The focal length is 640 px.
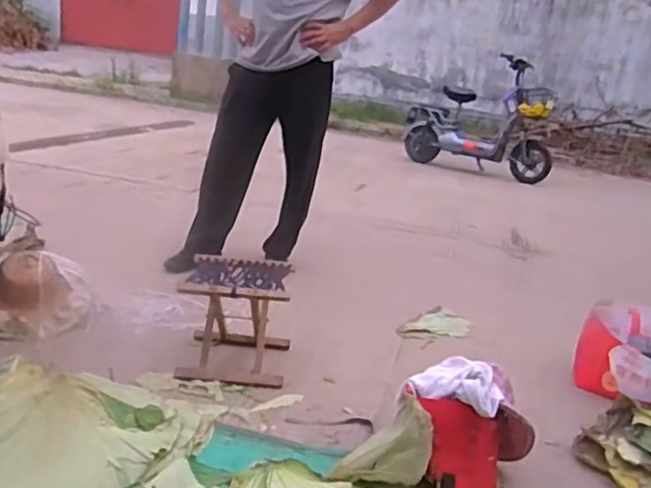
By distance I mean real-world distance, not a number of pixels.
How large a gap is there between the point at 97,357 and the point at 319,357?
2.264 feet

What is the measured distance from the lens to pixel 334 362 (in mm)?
1987

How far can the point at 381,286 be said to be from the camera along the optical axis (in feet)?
8.09

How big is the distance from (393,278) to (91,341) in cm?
113.4

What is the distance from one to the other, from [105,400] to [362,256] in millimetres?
1346

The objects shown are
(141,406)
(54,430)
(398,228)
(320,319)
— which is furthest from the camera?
(398,228)

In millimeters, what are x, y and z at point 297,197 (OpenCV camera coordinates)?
(-115, -188, 2609)

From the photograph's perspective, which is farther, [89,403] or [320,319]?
[320,319]

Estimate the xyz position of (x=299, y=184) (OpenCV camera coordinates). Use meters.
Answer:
(-0.107, -0.240, 2.583)

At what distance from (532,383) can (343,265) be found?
85.9 centimetres

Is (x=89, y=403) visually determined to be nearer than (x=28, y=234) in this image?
Yes

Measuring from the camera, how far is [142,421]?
1.47 meters

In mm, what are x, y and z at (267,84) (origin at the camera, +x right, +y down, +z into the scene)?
(-219, -606, 2427)

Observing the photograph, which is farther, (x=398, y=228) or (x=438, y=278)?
(x=398, y=228)

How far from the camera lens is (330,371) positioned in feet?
6.25

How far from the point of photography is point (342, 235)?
2.66m

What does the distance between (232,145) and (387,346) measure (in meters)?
1.00

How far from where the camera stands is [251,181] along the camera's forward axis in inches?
101.61

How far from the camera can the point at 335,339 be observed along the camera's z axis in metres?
2.14

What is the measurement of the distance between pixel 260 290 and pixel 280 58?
973 millimetres

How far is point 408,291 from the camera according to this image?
2.44m

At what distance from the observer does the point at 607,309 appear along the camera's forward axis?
1.99 metres

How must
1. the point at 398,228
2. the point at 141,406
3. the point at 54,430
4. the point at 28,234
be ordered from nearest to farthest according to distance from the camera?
the point at 54,430 → the point at 141,406 → the point at 28,234 → the point at 398,228
